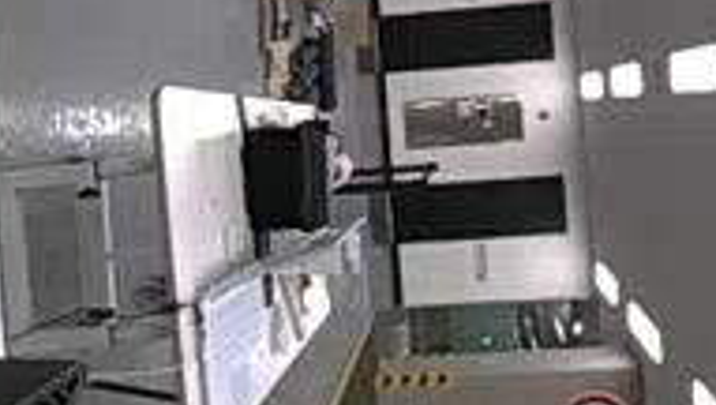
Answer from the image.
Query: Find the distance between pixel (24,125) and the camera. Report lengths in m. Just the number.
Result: 2.26
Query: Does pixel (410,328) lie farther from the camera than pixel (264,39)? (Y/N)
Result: Y
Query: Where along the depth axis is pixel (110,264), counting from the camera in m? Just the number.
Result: 2.37
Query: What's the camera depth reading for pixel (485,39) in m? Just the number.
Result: 8.67
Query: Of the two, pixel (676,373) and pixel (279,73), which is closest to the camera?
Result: pixel (279,73)
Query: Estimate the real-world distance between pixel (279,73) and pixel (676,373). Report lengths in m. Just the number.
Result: 3.84
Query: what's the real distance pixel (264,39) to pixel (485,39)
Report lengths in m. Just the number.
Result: 4.62
